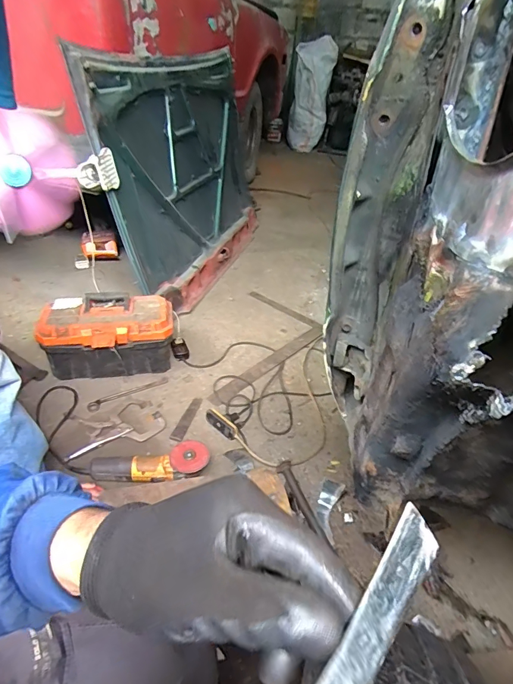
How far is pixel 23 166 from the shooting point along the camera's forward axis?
3.386 ft

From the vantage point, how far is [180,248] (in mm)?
1684

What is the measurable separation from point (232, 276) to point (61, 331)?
98.1cm

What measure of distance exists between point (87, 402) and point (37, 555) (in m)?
1.042

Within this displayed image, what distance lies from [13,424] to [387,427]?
2.193 feet

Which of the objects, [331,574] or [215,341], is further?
[215,341]

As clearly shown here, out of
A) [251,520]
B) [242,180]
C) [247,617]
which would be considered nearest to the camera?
[247,617]

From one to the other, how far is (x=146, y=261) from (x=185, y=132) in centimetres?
69.4

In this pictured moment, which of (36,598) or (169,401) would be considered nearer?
(36,598)

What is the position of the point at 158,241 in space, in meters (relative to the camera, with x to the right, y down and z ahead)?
(-0.380, -0.392, 1.582)

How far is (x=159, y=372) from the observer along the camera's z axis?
1370 millimetres

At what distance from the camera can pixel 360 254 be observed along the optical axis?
1.717 ft

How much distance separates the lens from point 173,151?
1.650 metres

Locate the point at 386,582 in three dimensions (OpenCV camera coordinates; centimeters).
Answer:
(6.1, 11.3, 19.1)

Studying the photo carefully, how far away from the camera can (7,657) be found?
442 millimetres

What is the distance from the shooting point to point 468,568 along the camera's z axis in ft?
2.856

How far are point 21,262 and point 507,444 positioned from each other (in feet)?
7.013

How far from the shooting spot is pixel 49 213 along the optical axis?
1.131 metres

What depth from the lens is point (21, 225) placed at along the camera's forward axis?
3.778 ft

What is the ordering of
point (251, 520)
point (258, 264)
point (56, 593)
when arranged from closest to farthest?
point (251, 520) → point (56, 593) → point (258, 264)

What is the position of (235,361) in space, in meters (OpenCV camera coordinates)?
(-0.074, 0.072, 1.462)

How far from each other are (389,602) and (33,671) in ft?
1.475

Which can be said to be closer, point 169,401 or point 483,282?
point 483,282
